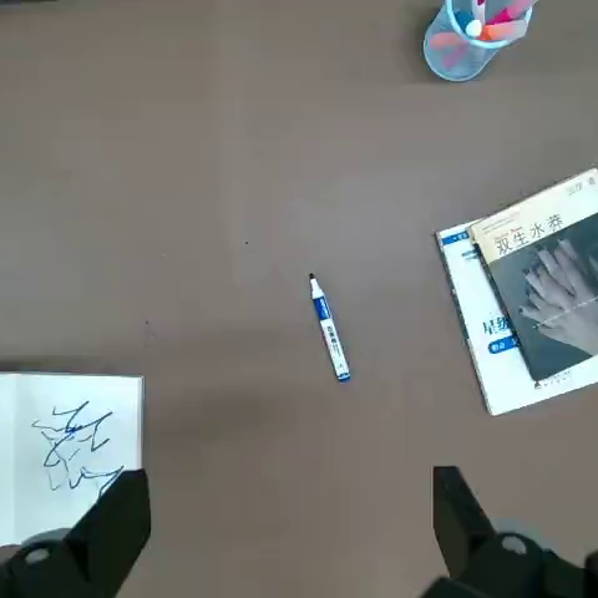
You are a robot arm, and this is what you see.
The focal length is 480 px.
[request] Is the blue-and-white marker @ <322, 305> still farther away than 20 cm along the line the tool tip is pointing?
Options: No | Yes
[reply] Yes
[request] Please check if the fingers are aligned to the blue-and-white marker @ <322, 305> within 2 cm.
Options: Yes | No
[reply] Yes
